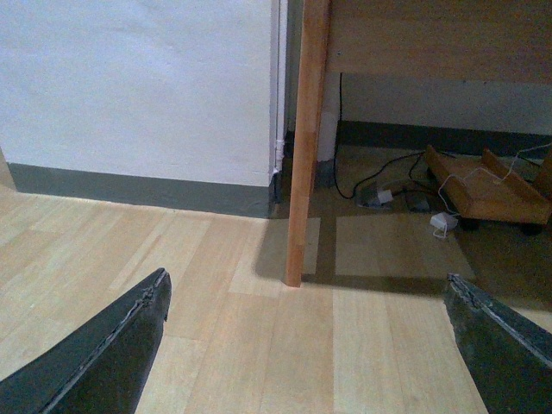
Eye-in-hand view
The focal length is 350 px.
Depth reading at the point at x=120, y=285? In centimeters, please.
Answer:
82.3 centimetres
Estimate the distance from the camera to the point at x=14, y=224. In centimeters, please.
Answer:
100.9 centimetres
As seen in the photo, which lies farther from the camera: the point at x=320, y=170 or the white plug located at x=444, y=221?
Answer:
The point at x=320, y=170
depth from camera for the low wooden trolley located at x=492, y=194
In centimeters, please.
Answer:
102.9 centimetres
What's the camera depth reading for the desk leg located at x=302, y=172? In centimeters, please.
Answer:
67.5 centimetres
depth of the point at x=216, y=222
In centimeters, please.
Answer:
104.4 centimetres
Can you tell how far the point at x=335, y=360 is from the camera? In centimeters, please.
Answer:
65.5 centimetres
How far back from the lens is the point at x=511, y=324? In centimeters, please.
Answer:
7.7 centimetres
